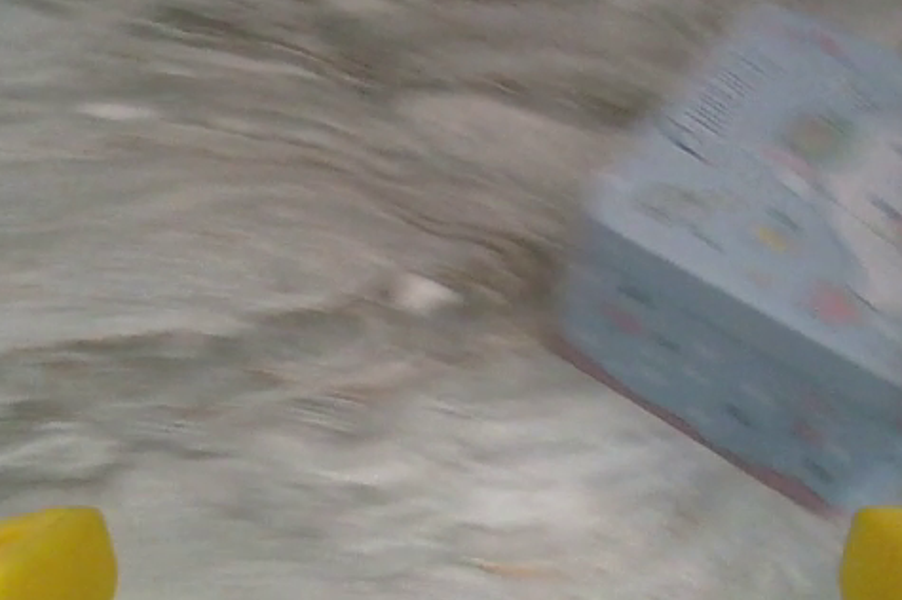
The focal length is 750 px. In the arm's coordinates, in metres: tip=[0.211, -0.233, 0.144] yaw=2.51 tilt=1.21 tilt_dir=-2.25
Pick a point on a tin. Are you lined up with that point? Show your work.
Tin: at (808, 261)
Where the gripper would land, going straight down: below the picture
Offset right in the picture ≈ 0.112 m
Offset up in the picture ≈ 0.118 m
Picture right, in the arm's axes = (cos(yaw), sin(yaw)) = (cos(2.51), sin(2.51)) = (-0.807, 0.590)
Picture up, in the arm's axes = (-sin(yaw), cos(yaw)) = (-0.590, -0.807)
Move = offset right × picture right + offset up × picture up = 0.112 × (-0.807, 0.590) + 0.118 × (-0.590, -0.807) = (-0.160, -0.029) m
New position = tip + move = (0.211, -0.233) + (-0.160, -0.029) = (0.051, -0.262) m
Length of the move = √((-0.160)² + (-0.029)²) = 0.163 m
Lined up (within 0.02 m)? 0.163 ≥ 0.02, so no
